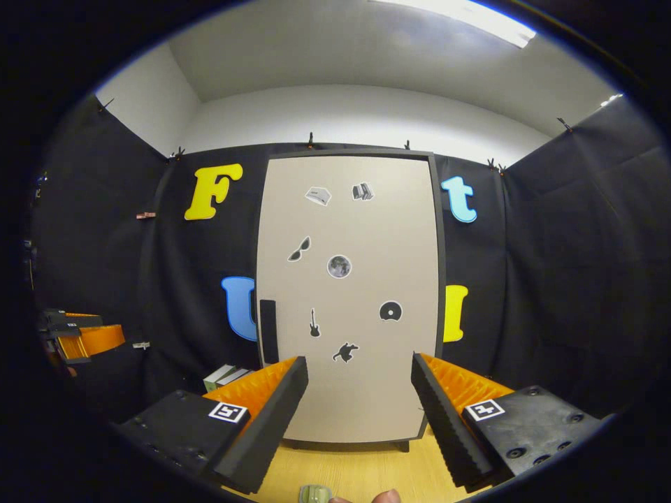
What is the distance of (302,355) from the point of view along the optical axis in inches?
15.65

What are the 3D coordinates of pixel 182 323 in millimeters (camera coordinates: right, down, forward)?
(-726, 370, 818)

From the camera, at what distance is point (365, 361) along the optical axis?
0.390 meters

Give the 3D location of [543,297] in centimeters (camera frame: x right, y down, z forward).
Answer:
(89.2, 22.5, 63.8)

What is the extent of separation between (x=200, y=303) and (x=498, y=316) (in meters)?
1.431

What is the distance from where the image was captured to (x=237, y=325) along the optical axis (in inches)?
33.64

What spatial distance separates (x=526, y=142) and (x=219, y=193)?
8.935 feet

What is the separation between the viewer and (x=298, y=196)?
0.465 metres

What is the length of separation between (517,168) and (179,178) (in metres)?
1.812

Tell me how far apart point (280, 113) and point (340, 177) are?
1273 millimetres

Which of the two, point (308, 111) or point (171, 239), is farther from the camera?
point (308, 111)

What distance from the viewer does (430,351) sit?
0.377 meters

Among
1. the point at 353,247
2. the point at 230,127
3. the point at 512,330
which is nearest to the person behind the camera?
the point at 353,247

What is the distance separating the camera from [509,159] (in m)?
1.396

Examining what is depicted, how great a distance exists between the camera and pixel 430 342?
0.380 m

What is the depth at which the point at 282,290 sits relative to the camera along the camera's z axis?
429 millimetres

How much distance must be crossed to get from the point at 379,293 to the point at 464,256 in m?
0.788

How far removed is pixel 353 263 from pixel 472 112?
2.270 meters

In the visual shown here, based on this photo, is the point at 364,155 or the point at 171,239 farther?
the point at 171,239

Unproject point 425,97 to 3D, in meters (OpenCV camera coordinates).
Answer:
(0.756, -1.586, 1.439)

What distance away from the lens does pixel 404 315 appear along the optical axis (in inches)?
15.65

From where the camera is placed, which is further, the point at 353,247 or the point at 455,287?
the point at 455,287

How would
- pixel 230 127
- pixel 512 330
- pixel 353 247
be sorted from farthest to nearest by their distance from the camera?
pixel 230 127 → pixel 512 330 → pixel 353 247
